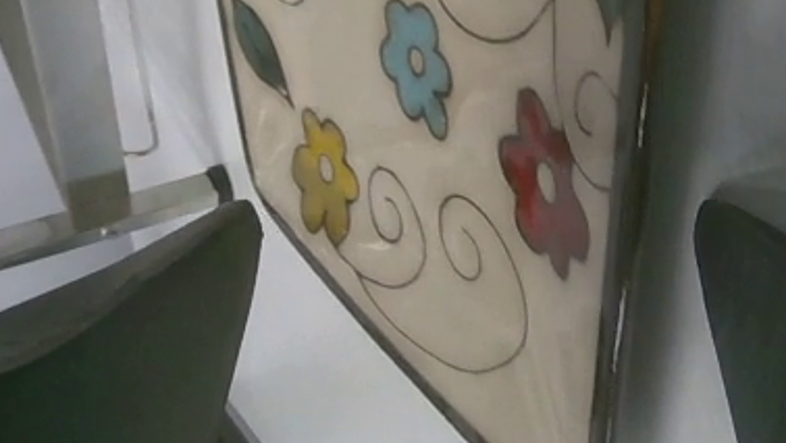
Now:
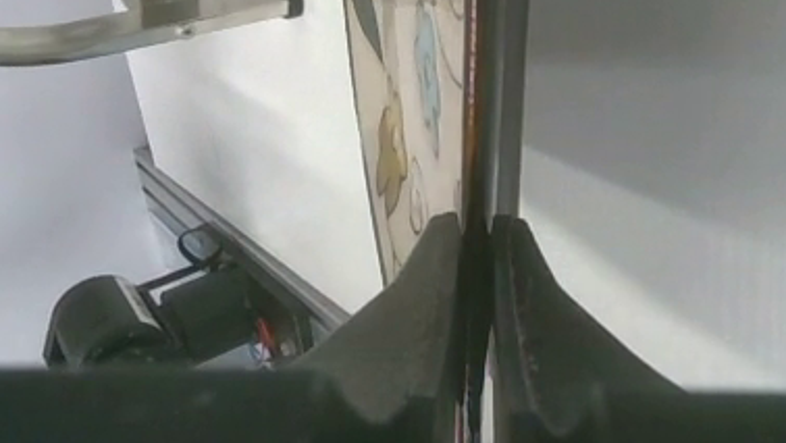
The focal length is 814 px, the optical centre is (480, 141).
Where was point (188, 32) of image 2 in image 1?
[113, 232]
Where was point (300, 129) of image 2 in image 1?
hidden
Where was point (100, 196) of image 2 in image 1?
hidden
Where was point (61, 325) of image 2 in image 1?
out of view
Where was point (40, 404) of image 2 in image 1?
on the gripper
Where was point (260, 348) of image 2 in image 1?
out of view
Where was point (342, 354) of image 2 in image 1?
on the gripper
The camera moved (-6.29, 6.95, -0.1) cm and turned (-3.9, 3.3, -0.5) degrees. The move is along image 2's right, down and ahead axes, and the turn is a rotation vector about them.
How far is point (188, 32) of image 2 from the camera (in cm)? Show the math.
In image 1: (113, 232)
Lens distortion: small
Without the rotation = (113, 232) rotated by (3.9, -3.3, 0.5) degrees = (57, 175)
Parallax in y = 175 - 32 = 143 px
Pixels from centre = 175 - 141 = 34 px
Depth = (focal length · move down - pixels from centre · move ahead) / parallax = (814 · 6.95 - 34 · (-0.1)) / 143 = (5657.3 - (-3.4)) / 143 = 5660.7 / 143 = 39.6 cm
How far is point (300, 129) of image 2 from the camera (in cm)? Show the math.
In image 1: hidden, so can't triangulate
Depth by eye ≈ 48.2 cm
